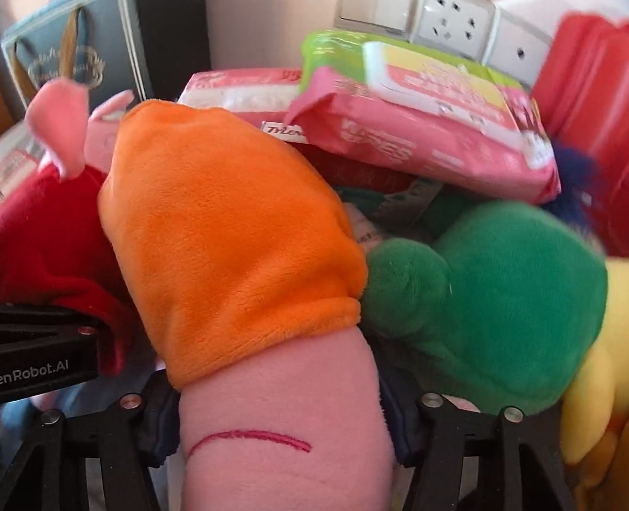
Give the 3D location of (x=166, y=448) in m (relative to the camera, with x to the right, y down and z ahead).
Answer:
(-0.040, 0.054, 0.062)

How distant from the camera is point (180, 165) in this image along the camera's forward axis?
0.077m

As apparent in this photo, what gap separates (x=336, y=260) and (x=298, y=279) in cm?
1.3

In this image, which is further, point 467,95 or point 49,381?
point 467,95

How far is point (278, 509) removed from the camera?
4.3cm

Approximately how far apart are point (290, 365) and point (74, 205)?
0.129m

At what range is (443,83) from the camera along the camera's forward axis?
0.414ft

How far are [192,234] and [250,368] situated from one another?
0.037m

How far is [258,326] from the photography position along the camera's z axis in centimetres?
6.6

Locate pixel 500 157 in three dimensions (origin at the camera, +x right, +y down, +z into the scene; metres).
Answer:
(0.091, -0.047, 0.117)

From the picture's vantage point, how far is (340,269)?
0.081 m

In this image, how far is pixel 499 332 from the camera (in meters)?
0.088

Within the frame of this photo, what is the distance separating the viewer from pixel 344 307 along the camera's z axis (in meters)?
0.077

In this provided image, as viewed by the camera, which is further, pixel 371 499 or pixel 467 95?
pixel 467 95

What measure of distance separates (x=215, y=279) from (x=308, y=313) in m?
0.024

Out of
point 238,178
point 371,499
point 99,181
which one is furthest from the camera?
point 99,181

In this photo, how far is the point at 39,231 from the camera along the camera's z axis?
88mm

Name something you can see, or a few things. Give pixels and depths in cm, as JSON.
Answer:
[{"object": "orange pig", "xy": [239, 249], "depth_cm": 7.1}, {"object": "pink wipes pack", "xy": [422, 148], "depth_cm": 11.4}]
